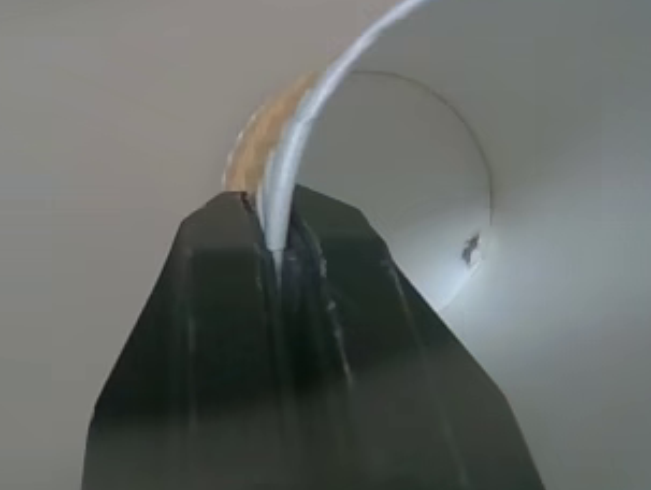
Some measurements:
depth from camera for the point at <288, 291>
Report lengths in centimeters.
7.7 centimetres, roughly.

in the picture how much farther away the point at <555, 338> is than the point at <117, 407>
Report lengths in centimeters.
About 8.5 centimetres further away.

depth from camera for the point at <591, 265>
Report lengths in centimeters.
It's 14.6 centimetres away.

Who's farther from the camera here, the point at <497, 233> or the point at <187, 248>?
Farther: the point at <497, 233>

